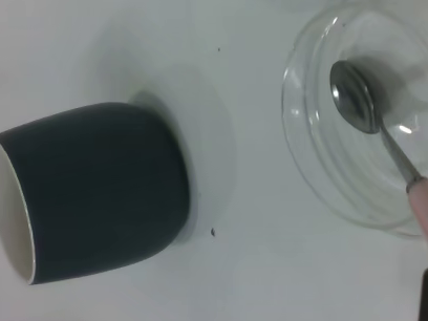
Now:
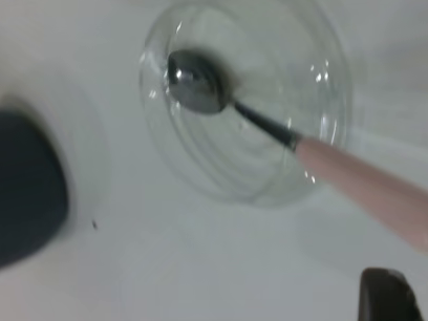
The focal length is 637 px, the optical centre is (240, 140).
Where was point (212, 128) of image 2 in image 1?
[352, 143]
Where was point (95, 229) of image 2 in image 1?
[213, 237]
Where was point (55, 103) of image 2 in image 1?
[187, 104]
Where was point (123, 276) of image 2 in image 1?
[236, 288]
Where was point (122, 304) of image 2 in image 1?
[232, 317]
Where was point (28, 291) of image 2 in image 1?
[139, 290]
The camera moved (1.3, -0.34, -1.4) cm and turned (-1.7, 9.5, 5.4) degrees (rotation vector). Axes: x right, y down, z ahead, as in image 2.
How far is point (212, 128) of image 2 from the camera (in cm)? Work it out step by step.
Match in image 1: (352, 143)
Lens distortion: small
With the camera's turn undone = (352, 143) rotated by (1.7, -9.5, -5.4) degrees = (244, 119)
Parallax in x = 244 - 212 = 32 px
Pixels from centre = 244 - 240 = 4 px
Depth = (focal length * move right - pixels from centre * move ahead) / parallax = (637 * 1.3 - 4 * (-1.4)) / 32 = (828.1 - (-5.6)) / 32 = 833.7 / 32 = 26.1 cm
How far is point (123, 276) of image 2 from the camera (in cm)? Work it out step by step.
Match in image 1: (236, 288)
Lens distortion: small
With the camera's turn undone = (236, 288) rotated by (1.7, -9.5, -5.4) degrees = (143, 275)
Parallax in x = 143 - 123 = 20 px
Pixels from centre = 143 - 240 = -97 px
Depth = (focal length * move right - pixels from centre * move ahead) / parallax = (637 * 1.3 - (-97) * (-1.4)) / 20 = (828.1 - 135.8) / 20 = 692.3 / 20 = 34.6 cm
